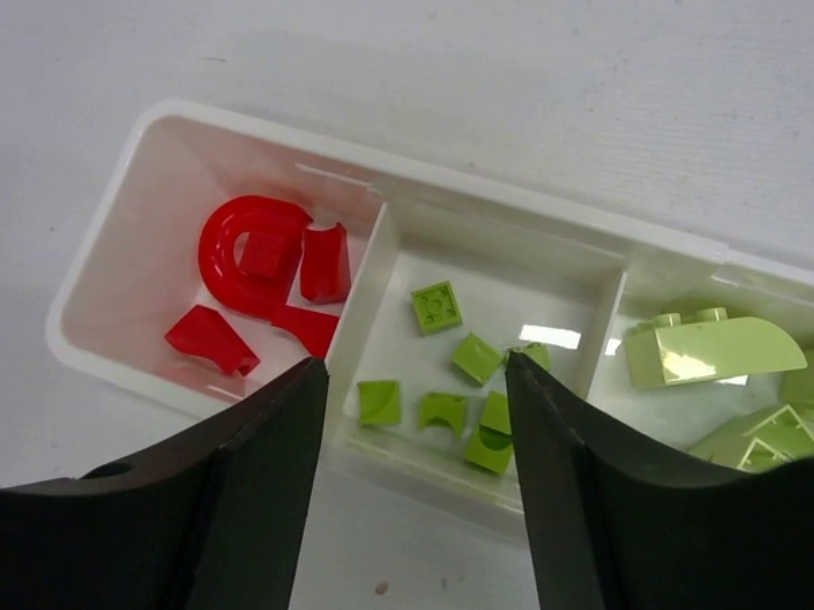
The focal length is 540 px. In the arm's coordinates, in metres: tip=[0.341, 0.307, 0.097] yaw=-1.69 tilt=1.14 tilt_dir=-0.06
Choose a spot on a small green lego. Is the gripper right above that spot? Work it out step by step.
Small green lego: pixel (436, 308)
Spot straight below the gripper: (443, 388)
Offset right in the picture ~ 0.000 m
Offset up in the picture ~ 0.029 m
Picture right, in the arm's axes = (cos(yaw), sin(yaw)) = (cos(-1.69), sin(-1.69)) = (-0.119, -0.993)
Picture up, in the arm's axes = (-sin(yaw), cos(yaw)) = (0.993, -0.119)
Move = offset right * picture right + offset up * picture up = 0.000 * (-0.119, -0.993) + 0.029 * (0.993, -0.119) = (0.029, -0.003) m
Goal = tip + move = (0.341, 0.307) + (0.029, -0.003) = (0.370, 0.304) m
Distance to move = sqrt(0.029**2 + (-0.003)**2) = 0.029 m
Lined up (within 0.02 m)? 0.029 >= 0.02, so no
